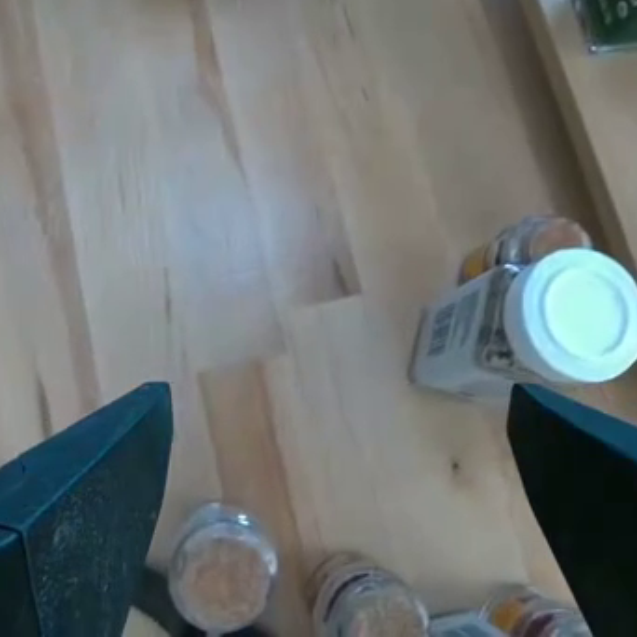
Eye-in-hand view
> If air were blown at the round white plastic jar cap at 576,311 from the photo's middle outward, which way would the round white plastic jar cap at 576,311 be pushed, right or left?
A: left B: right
B: right
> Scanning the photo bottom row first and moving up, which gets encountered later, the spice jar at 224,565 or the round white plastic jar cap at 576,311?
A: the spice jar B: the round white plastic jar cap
B: the round white plastic jar cap
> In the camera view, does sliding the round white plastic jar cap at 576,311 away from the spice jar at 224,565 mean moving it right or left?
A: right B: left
A: right
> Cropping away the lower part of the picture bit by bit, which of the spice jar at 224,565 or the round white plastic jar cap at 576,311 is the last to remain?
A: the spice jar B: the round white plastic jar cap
B: the round white plastic jar cap
